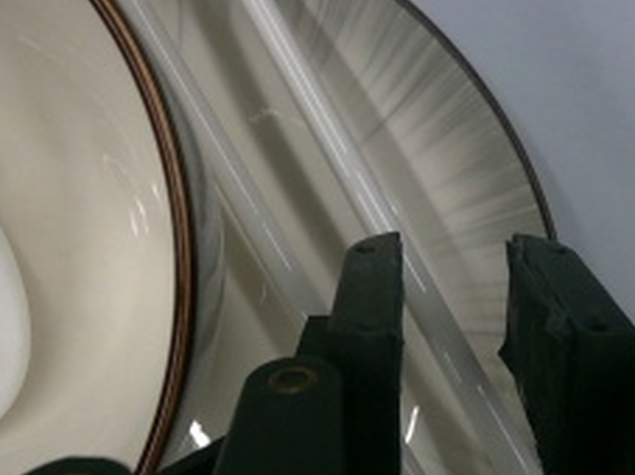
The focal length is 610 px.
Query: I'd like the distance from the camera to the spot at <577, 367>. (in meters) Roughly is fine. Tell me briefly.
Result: It's 0.07 meters away.
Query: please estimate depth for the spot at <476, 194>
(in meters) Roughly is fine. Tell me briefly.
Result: I'd say 0.12 meters.
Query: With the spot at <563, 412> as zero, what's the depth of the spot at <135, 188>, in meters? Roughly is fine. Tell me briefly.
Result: Roughly 0.05 meters.
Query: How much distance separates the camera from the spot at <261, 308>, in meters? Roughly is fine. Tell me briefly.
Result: Maybe 0.13 meters.
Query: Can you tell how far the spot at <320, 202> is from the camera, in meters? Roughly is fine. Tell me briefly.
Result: The depth is 0.13 meters.
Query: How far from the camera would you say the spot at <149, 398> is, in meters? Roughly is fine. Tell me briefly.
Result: The depth is 0.13 meters.
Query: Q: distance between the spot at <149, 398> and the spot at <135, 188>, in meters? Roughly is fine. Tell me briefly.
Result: It's about 0.04 meters.
